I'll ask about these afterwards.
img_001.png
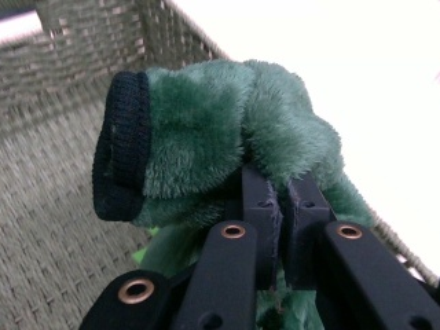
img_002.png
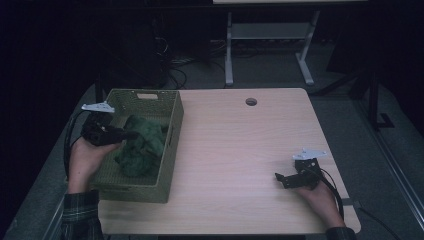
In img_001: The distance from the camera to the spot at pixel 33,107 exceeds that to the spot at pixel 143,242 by 2.1 inches.
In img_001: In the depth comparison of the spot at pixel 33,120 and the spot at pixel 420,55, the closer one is the spot at pixel 33,120.
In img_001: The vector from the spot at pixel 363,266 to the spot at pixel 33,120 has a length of 13.1 inches.
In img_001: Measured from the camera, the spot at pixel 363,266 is 2.3 inches away.
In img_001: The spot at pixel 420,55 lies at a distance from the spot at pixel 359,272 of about 20.0 inches.
